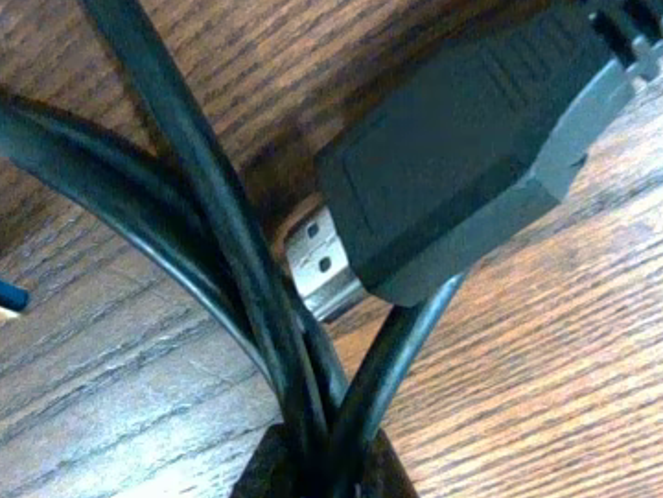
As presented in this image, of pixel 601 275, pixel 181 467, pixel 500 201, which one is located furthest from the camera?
pixel 181 467

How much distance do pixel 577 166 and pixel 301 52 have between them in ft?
0.116

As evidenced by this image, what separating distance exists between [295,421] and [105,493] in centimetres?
5.6

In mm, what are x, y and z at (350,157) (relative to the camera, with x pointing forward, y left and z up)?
(69, -2, 11)

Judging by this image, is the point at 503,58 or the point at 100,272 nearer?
the point at 503,58

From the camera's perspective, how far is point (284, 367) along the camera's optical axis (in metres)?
0.079

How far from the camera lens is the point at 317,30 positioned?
2.86 inches

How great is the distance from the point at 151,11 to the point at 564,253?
2.44 inches

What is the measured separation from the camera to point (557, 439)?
93 millimetres

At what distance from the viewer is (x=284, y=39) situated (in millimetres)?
74

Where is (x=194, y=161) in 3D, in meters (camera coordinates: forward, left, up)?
(0.072, 0.017, 0.011)

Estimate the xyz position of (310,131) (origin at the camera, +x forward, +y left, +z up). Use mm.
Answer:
(78, 3, 15)

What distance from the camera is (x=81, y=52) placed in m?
0.078

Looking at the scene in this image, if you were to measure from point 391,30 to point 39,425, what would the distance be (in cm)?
9.2

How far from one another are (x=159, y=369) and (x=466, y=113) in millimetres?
66

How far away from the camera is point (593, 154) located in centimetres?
7.4

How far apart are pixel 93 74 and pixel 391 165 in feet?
0.140

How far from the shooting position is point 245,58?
0.075m

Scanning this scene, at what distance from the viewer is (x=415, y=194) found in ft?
0.211

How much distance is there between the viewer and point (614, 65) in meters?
0.057

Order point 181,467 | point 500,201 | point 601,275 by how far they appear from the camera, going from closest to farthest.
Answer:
point 500,201 < point 601,275 < point 181,467

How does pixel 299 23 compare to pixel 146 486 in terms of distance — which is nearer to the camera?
pixel 299 23

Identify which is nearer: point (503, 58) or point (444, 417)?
point (503, 58)
